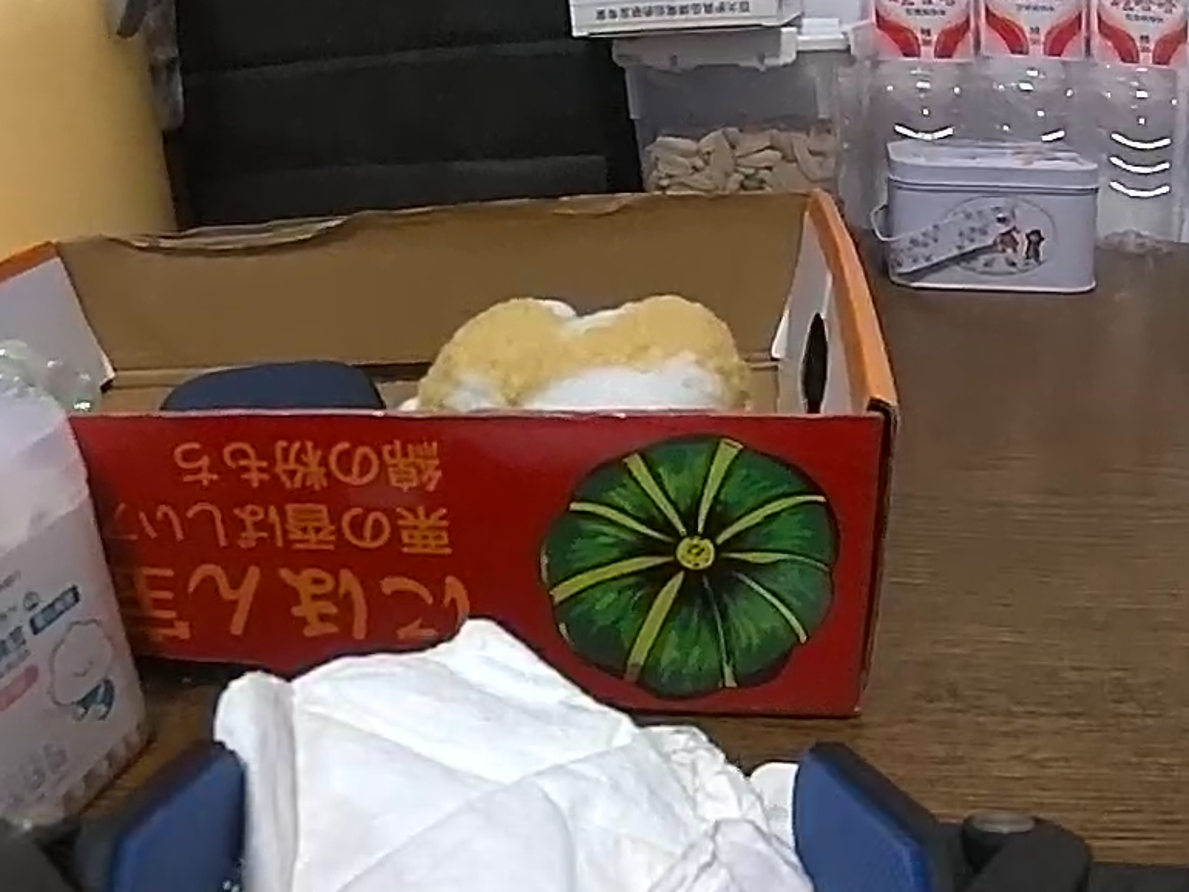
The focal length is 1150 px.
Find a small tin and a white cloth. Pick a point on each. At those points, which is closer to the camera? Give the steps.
Small tin: at (976, 216), depth: about 50.7 cm
White cloth: at (487, 878), depth: about 11.7 cm
Depths: 11.7 < 50.7
Answer: white cloth
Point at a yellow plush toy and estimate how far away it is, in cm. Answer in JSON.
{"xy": [530, 349], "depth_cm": 32.4}
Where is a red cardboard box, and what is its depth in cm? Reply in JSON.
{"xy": [684, 565], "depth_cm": 22.9}
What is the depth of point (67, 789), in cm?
22.9
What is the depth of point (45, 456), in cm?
21.7
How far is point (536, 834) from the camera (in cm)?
12.1
